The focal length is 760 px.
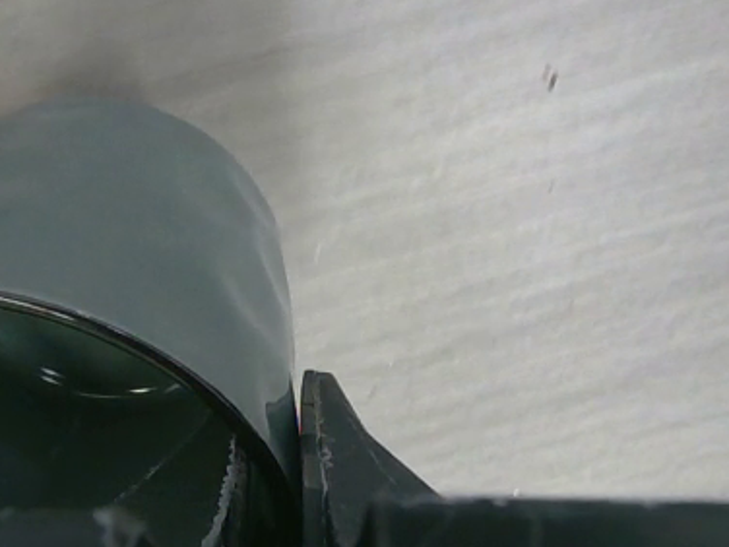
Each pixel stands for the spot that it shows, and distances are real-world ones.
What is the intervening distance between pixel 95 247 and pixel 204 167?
5.2 centimetres

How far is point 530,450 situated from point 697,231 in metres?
0.095

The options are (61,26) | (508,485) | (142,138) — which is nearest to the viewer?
(142,138)

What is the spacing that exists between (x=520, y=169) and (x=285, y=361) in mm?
140

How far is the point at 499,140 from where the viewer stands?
0.791 ft

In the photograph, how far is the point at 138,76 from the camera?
0.712 ft

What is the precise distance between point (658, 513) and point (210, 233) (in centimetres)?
10.1

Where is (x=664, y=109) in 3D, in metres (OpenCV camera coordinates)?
(0.093, -0.051, 0.247)

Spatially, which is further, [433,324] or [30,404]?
[433,324]

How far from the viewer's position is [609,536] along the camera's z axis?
0.114ft

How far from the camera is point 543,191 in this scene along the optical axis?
9.82 inches

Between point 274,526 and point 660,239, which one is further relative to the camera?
point 660,239

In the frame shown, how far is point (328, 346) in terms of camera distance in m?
0.256

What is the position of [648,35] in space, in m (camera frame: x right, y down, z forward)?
(0.085, -0.072, 0.238)

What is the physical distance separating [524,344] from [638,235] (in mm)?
52

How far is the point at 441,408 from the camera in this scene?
10.66 inches

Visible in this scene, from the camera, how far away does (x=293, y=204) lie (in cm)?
23.7

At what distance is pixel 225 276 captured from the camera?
0.120 metres

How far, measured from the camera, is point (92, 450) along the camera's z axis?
6.42 inches

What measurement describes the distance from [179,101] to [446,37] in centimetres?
8.1

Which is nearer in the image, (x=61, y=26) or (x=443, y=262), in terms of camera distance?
(x=61, y=26)

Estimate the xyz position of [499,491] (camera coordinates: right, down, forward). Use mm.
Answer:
(50, 81, 287)

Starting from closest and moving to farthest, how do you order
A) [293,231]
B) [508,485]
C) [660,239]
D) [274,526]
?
[274,526] < [293,231] < [660,239] < [508,485]
